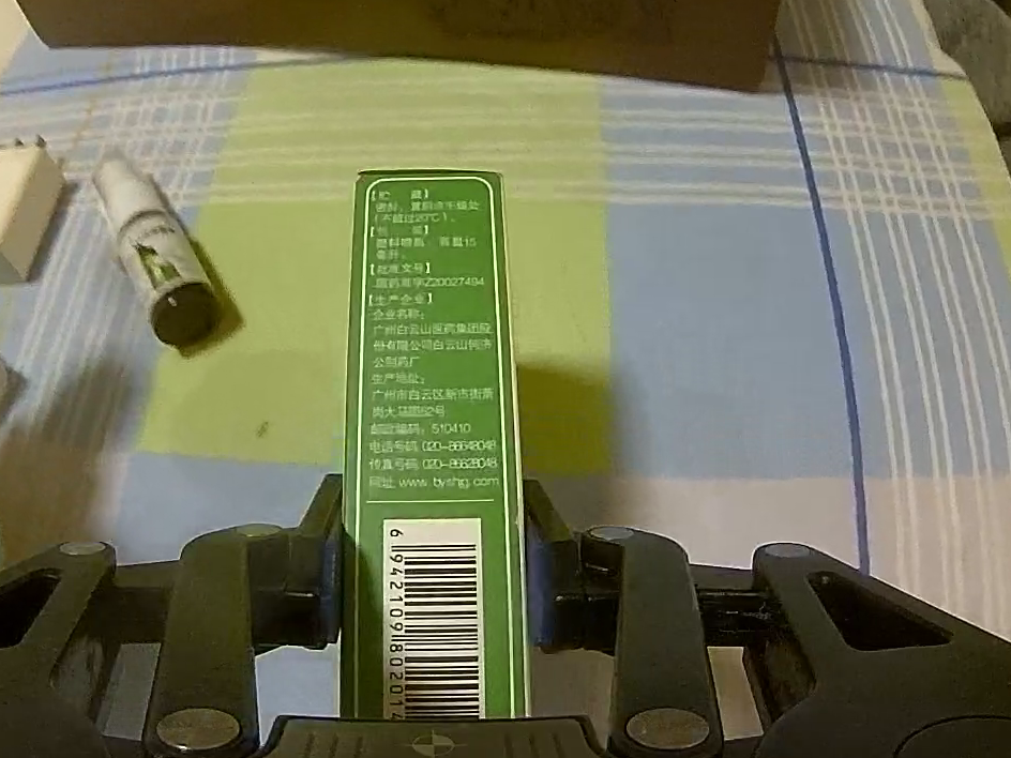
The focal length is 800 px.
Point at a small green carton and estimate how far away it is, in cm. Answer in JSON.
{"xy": [436, 625], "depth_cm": 10.9}
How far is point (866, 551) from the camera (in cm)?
19.4
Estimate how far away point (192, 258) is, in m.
0.26
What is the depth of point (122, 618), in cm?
8.2
